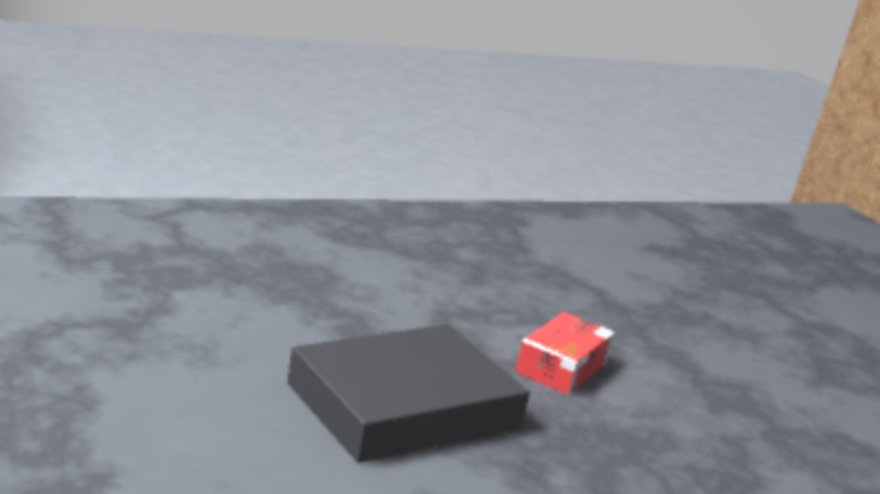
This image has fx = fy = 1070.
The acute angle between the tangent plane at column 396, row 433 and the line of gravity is 0°.
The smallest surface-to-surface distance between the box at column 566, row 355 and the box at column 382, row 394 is 4.0cm.
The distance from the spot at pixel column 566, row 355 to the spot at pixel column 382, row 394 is 14.8cm.
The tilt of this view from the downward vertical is 68°.
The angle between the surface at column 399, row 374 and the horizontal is 0°.
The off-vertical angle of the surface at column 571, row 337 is 90°.
